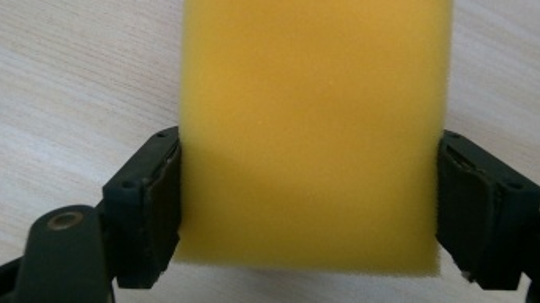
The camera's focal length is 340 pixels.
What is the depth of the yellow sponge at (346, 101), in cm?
8.9
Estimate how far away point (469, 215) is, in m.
0.074
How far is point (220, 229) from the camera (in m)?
0.091
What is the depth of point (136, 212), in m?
0.067
